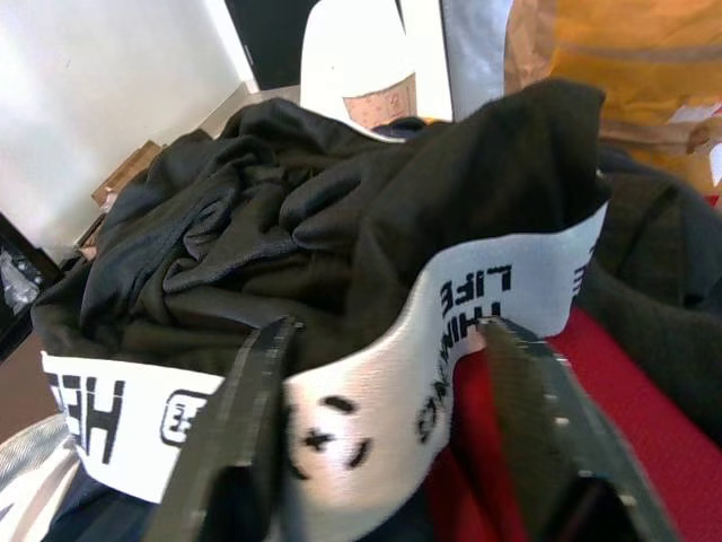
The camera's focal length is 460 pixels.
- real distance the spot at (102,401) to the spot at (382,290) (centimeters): 7.8
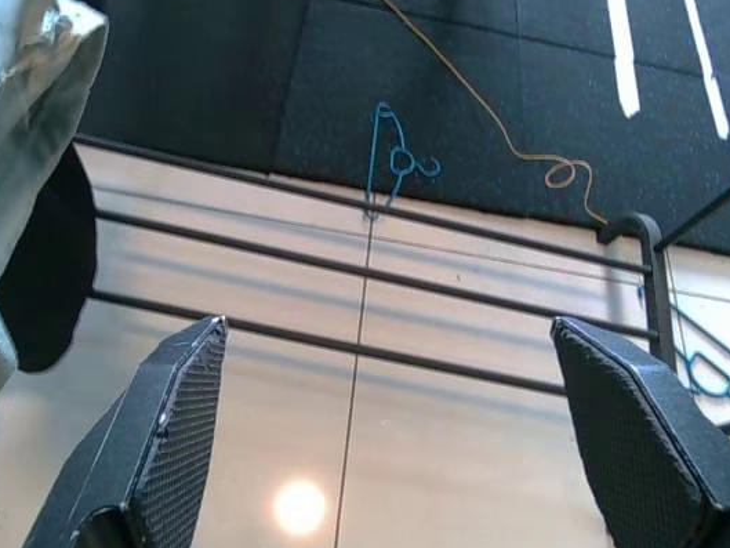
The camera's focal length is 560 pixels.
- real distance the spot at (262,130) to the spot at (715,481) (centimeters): 98.1
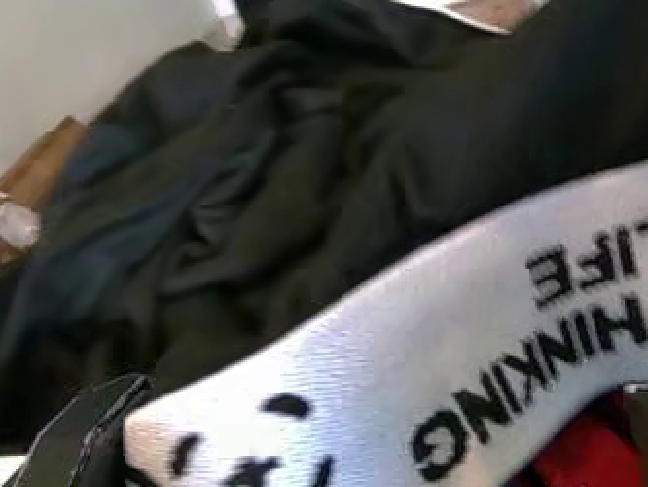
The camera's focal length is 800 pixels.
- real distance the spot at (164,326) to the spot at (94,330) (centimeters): 1.8
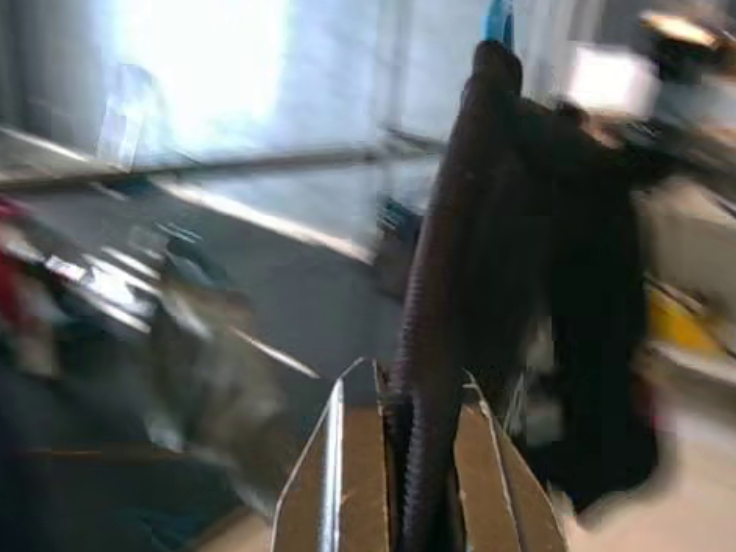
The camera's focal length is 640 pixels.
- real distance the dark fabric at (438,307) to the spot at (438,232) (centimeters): 1.3
